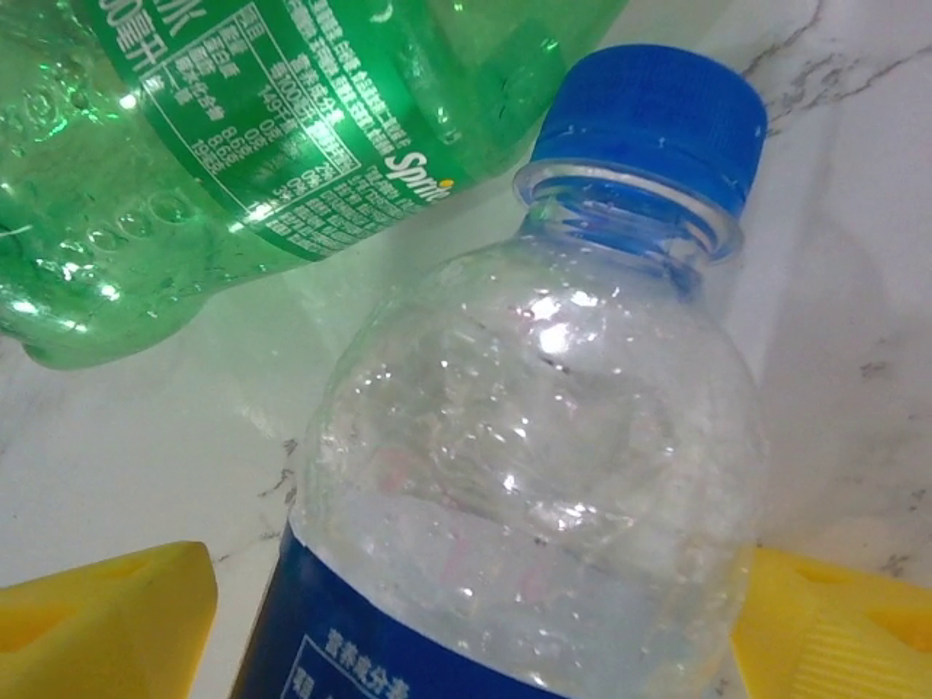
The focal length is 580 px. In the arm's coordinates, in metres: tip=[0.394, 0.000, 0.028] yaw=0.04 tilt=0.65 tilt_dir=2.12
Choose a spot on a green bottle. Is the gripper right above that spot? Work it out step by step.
Green bottle: pixel (248, 147)
Spot straight below the gripper: (469, 575)
Offset right in the picture ≈ -0.017 m
Offset up in the picture ≈ 0.059 m
Picture right, in the arm's axes = (cos(yaw), sin(yaw)) = (cos(0.04), sin(0.04)) = (0.999, 0.040)
Picture up, in the arm's axes = (-sin(yaw), cos(yaw)) = (-0.040, 0.999)
Move = offset right × picture right + offset up × picture up = -0.017 × (0.999, 0.040) + 0.059 × (-0.040, 0.999) = (-0.019, 0.058) m
Goal = tip + move = (0.394, 0.000) + (-0.019, 0.058) = (0.375, 0.058) m
Distance to move = √((-0.019)² + 0.058²) = 0.061 m
Lined up (within 0.02 m)? 0.061 ≥ 0.02, so no
